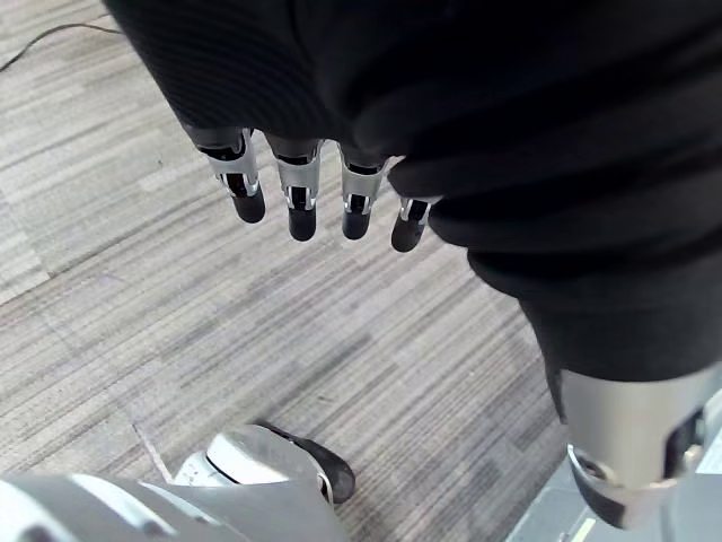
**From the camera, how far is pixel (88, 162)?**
about 66.1 cm

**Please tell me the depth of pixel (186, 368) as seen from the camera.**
about 53.8 cm

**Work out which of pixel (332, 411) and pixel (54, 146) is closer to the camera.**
pixel (332, 411)

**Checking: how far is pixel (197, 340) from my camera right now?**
about 55.4 cm

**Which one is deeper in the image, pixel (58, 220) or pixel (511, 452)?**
pixel (58, 220)

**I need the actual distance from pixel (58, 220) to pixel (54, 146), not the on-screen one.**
about 17.6 cm

